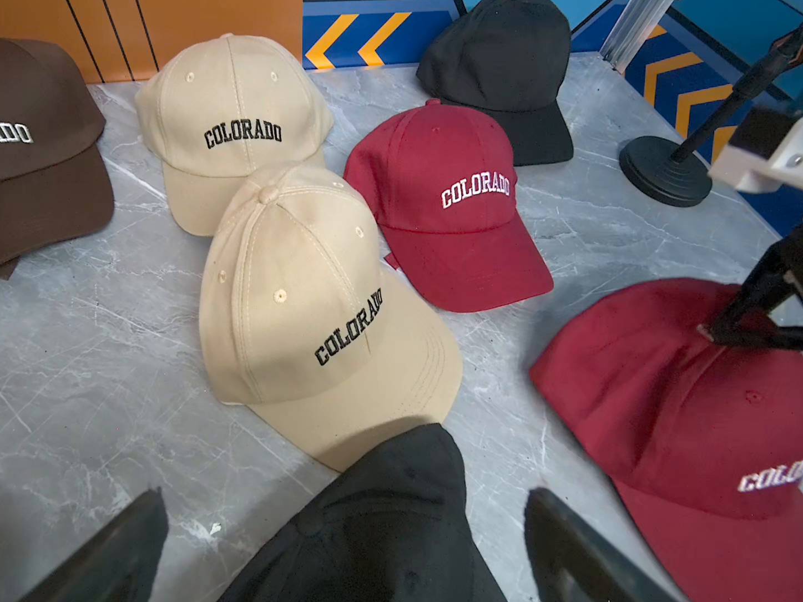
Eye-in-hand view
Straight-line distance, gripper fingertips to the beige cap at x=232, y=109? No need to be exact.
15 in.
